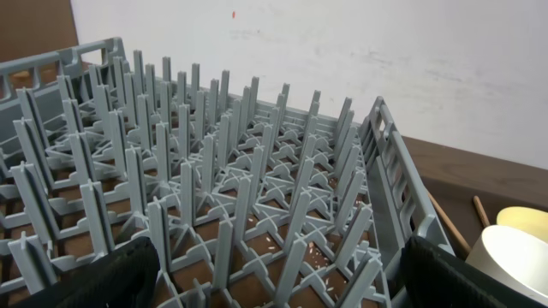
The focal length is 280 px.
(1) Which is at less depth: point (507,62) or point (241,139)?
Solution: Point (241,139)
(2) Which is at less depth: point (125,172) or point (104,78)?
Solution: Point (125,172)
(3) distance from camera to point (500,60), in centimetres?
Solution: 51.6 centimetres
